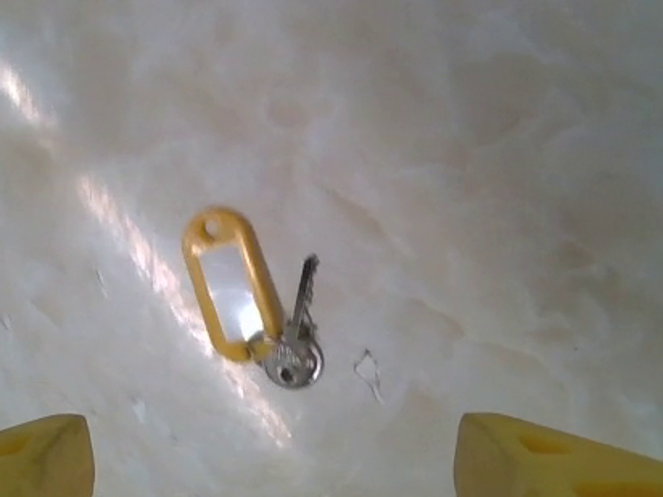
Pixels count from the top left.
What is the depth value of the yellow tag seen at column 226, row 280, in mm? 196 mm
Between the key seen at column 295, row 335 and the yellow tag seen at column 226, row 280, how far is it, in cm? 2.7 cm
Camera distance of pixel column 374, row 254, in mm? 189 mm
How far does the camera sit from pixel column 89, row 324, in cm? 20.7 cm
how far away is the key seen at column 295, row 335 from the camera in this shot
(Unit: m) 0.197 m
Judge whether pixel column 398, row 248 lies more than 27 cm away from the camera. Nope
